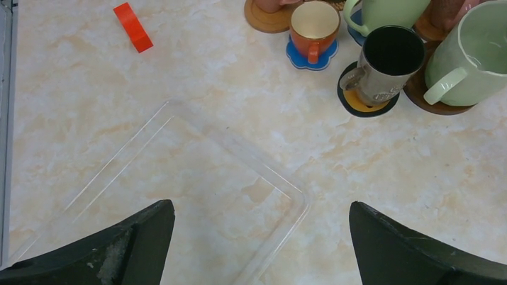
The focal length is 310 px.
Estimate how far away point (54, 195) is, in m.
0.401
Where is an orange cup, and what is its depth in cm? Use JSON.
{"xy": [315, 17], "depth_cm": 38.8}
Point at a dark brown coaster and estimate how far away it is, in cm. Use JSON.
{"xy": [415, 88], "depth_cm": 40.1}
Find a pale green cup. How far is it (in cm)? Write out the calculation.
Pixel: (471, 76)
Edges: (451, 31), (506, 85)
Size in the image = sqrt((506 - 451)^2 + (85 - 31)^2) = 77 px
Actual size: about 8.1 cm
Distance from the camera = focal length * actual size / size in the image = 310 * 8.1 / 77 = 32.6 cm
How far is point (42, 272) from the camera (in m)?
0.065
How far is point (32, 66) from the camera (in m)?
0.468
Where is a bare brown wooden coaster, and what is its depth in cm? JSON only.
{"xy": [271, 23], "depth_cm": 45.5}
